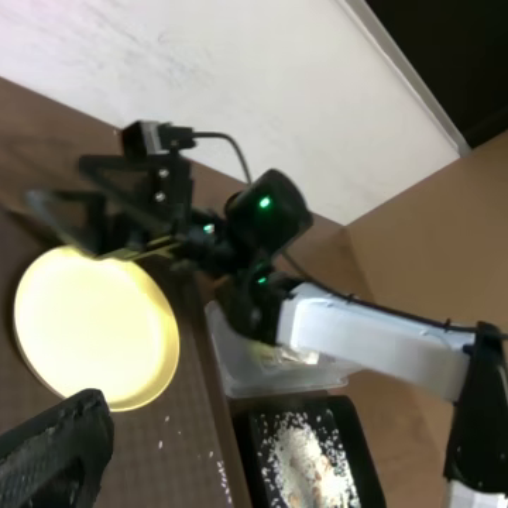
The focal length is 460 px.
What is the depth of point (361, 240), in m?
1.245
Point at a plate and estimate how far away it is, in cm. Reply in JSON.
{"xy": [93, 312], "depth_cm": 48.9}
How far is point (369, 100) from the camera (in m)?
0.837
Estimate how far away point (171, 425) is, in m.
0.501
